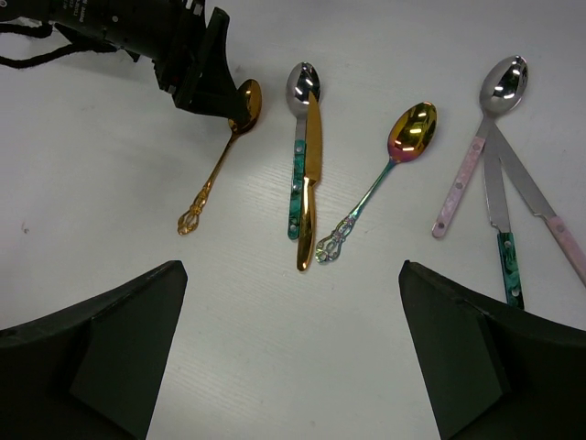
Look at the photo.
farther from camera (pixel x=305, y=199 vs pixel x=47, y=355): Pixel x=305, y=199.
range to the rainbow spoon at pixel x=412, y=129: 0.374m.
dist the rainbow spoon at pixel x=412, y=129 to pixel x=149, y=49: 0.267m.
